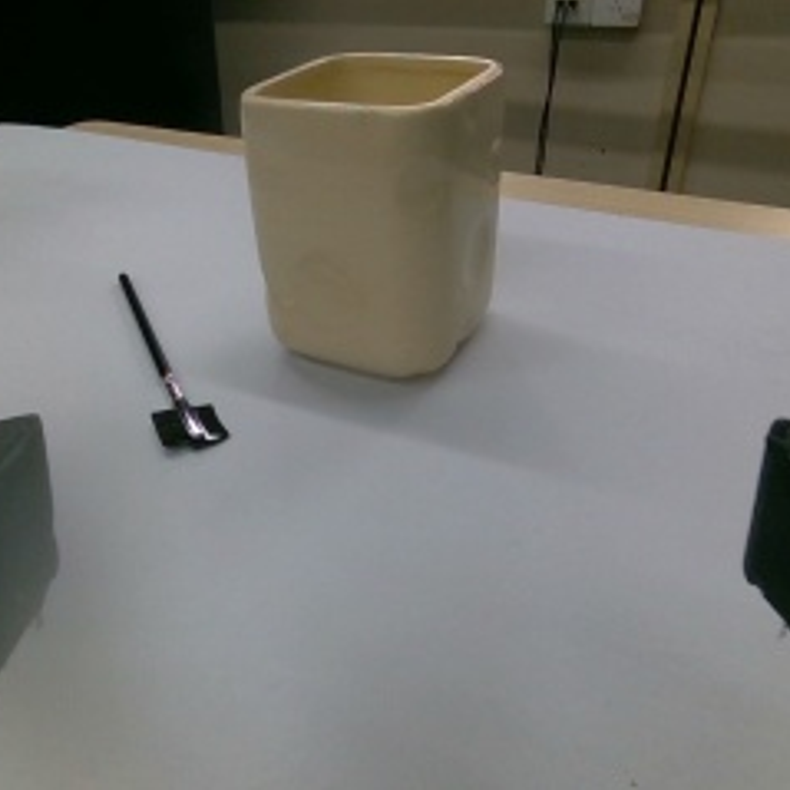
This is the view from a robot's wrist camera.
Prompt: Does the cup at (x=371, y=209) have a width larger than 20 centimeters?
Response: Nope.

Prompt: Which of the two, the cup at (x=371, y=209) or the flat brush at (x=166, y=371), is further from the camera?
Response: flat brush

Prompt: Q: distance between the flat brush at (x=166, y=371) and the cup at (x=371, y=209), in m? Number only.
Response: 0.117

